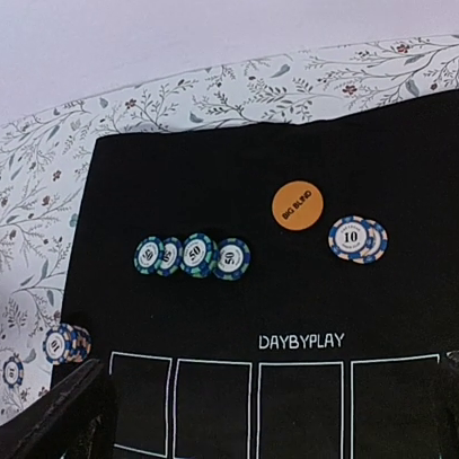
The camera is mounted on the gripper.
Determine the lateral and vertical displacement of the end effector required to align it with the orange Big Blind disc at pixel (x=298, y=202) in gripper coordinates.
right by 2.7 cm; down by 7.9 cm

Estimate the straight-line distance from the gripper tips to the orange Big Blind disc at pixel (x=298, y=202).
26.9 cm

